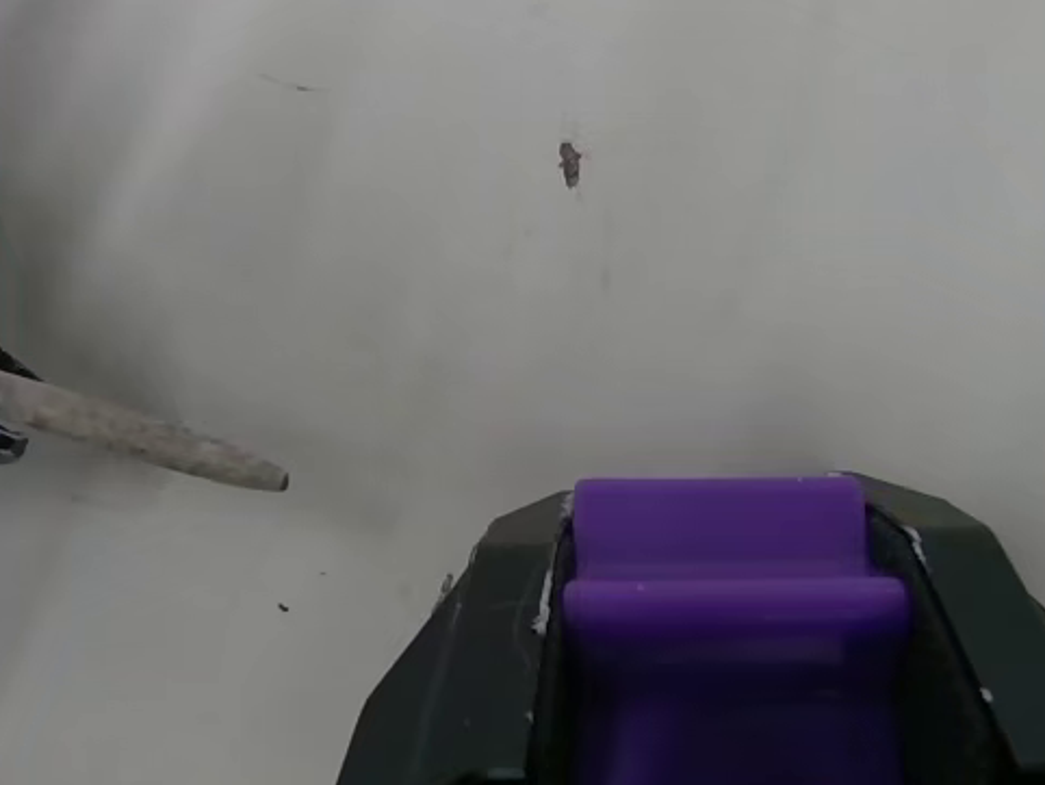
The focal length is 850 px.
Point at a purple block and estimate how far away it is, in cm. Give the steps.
Pixel: (740, 634)
Endpoints: (571, 657), (901, 654)
Span in pixels = √((901 − 571)² + (657 − 654)²) = 330 px
Actual span ≈ 2.8 cm
Distance from the camera = focal length × actual span / span in pixels = 850 × 2.8 / 330 = 7.2 cm
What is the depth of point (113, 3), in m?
0.141
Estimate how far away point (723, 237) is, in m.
0.111
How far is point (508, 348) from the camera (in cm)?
11.1
